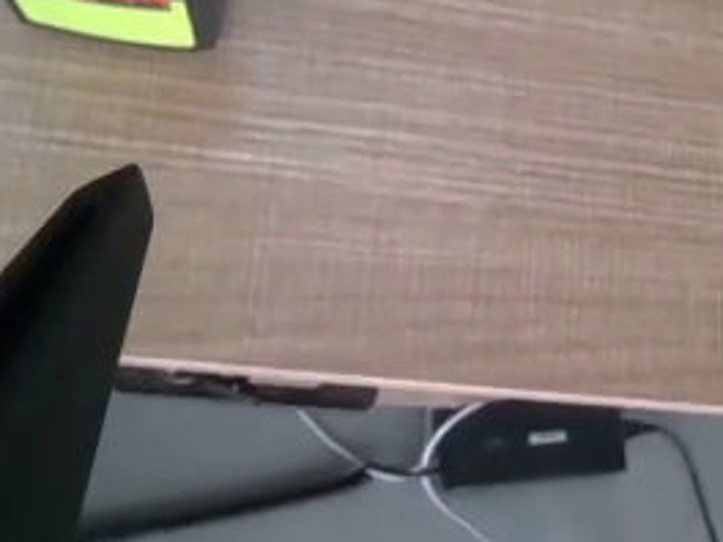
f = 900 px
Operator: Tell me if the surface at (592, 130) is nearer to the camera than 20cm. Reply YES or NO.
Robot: NO.
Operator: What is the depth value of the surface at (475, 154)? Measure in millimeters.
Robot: 289mm.
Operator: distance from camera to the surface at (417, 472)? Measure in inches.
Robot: 38.5in.
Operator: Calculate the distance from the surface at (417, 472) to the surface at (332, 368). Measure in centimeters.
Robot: 73.3cm.
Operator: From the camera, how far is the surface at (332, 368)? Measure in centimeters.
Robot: 27.4cm.
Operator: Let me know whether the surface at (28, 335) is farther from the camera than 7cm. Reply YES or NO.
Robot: YES.
